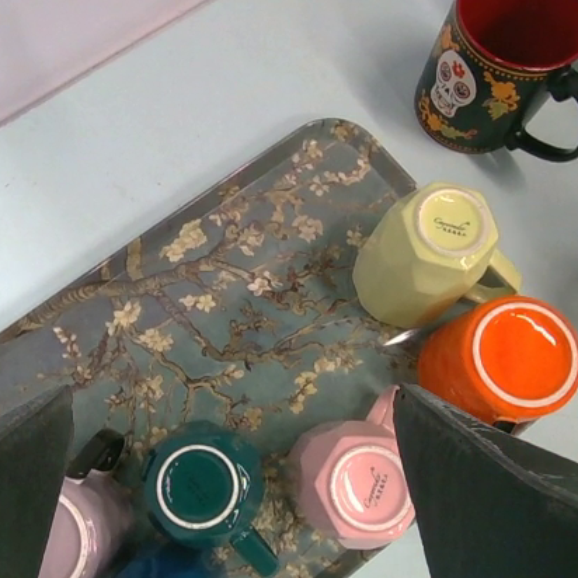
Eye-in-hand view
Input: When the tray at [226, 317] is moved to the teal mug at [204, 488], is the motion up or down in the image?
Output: down
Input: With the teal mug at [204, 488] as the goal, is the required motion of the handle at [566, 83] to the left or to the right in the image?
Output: left
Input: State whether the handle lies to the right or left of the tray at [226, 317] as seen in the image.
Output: right
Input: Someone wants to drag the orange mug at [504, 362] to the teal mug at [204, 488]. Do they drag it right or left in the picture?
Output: left
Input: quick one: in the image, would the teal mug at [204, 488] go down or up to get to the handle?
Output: up
